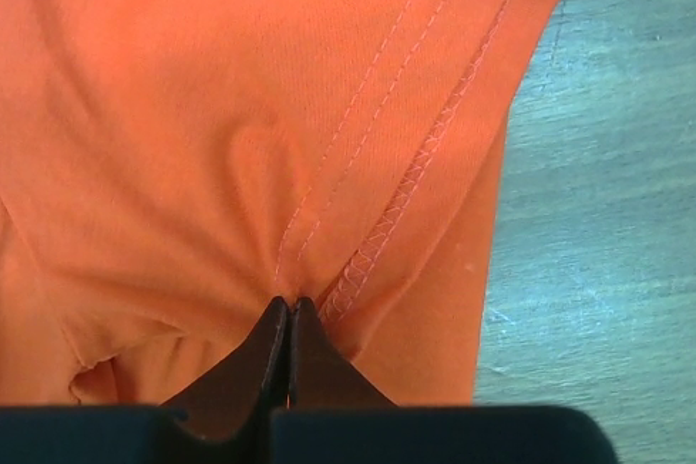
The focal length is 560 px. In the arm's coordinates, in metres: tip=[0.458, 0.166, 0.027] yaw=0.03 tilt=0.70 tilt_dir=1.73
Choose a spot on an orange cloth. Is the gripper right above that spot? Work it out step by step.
Orange cloth: at (150, 114)
Where the gripper would land: (295, 301)
Error right in the picture ≈ -0.037 m
Error up in the picture ≈ 0.051 m
Picture right, in the arm's axes = (cos(yaw), sin(yaw)) = (cos(0.03), sin(0.03)) = (1.000, 0.030)
Picture up, in the arm's axes = (-sin(yaw), cos(yaw)) = (-0.030, 1.000)
Move = error right · picture right + error up · picture up = -0.037 · (1.000, 0.030) + 0.051 · (-0.030, 1.000) = (-0.039, 0.050) m
Target = tip + move = (0.458, 0.166) + (-0.039, 0.050) = (0.419, 0.216) m
Distance to move = √((-0.039)² + 0.050²) = 0.063 m
Lined up (within 0.02 m)? 0.063 ≥ 0.02, so no
